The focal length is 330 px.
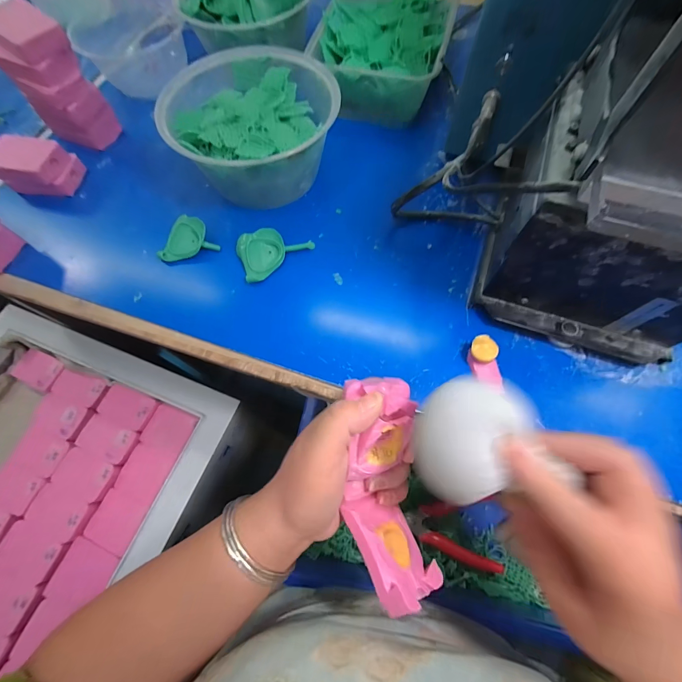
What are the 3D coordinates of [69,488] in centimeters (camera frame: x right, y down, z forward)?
(-33.7, 18.3, 40.4)

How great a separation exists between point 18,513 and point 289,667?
16.84 inches

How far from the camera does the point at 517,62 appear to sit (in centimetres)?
26.5

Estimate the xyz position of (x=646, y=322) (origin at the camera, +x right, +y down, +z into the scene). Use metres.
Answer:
(0.227, -0.014, 0.242)

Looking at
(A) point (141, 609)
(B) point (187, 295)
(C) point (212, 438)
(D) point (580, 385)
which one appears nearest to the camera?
(A) point (141, 609)

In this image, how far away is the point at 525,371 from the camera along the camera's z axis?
0.897 ft

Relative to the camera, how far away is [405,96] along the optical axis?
0.362 m

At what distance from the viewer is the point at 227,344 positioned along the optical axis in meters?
0.293

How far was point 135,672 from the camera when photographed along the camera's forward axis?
0.643 feet

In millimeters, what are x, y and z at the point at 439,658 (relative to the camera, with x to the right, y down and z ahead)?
(57, 182, 187)

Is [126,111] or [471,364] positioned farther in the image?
[126,111]

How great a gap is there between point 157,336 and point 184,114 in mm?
217

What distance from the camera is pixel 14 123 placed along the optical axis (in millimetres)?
434

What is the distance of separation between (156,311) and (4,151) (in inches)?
9.42

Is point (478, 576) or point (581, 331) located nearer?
point (581, 331)

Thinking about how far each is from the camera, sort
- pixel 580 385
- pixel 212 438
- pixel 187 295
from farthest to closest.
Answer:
pixel 212 438
pixel 187 295
pixel 580 385

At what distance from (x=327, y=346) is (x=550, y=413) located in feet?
0.619

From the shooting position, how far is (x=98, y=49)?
461mm

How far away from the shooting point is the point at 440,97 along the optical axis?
14.89 inches

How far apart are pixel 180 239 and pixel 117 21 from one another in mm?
468

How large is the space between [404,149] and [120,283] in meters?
0.342

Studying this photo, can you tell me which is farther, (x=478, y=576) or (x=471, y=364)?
(x=478, y=576)

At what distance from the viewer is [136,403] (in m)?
0.448
